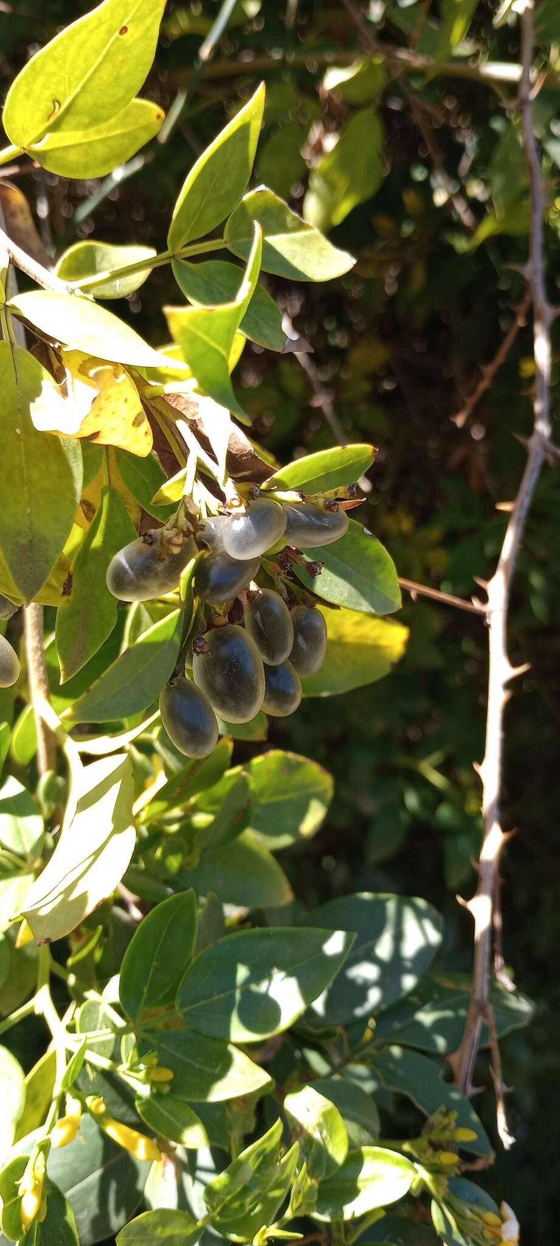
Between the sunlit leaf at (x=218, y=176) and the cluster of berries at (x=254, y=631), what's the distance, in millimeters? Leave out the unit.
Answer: 58
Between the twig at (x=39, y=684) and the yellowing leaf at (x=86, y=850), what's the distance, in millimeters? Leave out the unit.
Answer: 45
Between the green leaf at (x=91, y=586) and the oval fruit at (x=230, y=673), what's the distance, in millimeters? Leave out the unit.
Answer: 34
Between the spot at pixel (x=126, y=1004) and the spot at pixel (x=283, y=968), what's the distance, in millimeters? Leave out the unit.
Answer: 23
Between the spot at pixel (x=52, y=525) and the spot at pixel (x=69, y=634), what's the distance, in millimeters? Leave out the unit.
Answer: 21
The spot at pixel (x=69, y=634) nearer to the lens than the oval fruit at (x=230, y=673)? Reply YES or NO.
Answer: NO
